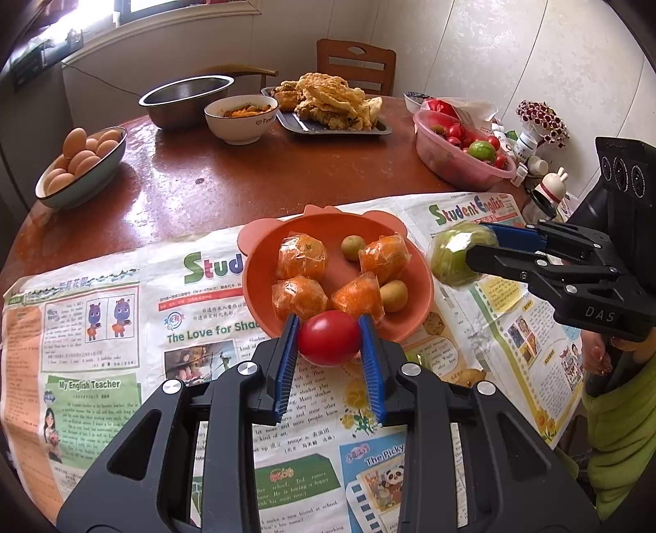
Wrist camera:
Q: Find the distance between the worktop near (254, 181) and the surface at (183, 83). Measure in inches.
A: 14.5 inches.
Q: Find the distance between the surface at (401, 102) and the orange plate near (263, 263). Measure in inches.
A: 28.3 inches.
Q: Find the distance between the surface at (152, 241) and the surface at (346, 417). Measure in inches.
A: 9.6 inches.
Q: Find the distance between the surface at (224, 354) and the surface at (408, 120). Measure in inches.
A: 24.4 inches.
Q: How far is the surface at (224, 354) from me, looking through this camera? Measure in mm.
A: 167 millimetres.
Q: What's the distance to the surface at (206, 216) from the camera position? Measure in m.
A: 0.247 metres.
